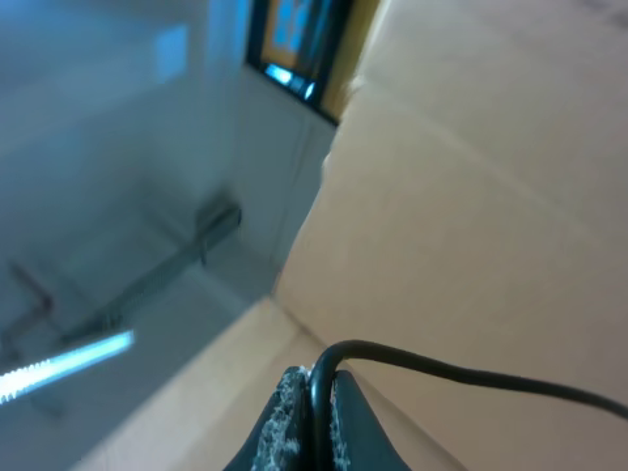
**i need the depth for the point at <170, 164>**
9.6 feet

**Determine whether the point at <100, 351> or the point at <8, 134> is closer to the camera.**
the point at <8, 134>

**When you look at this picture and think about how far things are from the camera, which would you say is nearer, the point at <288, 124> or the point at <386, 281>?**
the point at <386, 281>

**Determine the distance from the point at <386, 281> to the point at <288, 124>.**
7.6 feet

